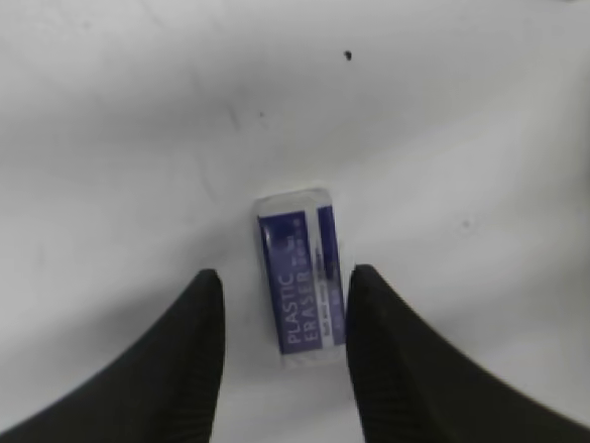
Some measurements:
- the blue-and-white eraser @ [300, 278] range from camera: 5.1 inches
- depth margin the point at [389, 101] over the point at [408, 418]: 2.0 inches
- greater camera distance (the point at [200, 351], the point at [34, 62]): The point at [34, 62]
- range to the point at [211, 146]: 4.9 inches
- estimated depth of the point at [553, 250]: 5.8 inches
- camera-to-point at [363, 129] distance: 5.0 inches
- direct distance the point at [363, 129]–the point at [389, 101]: 0.4 inches
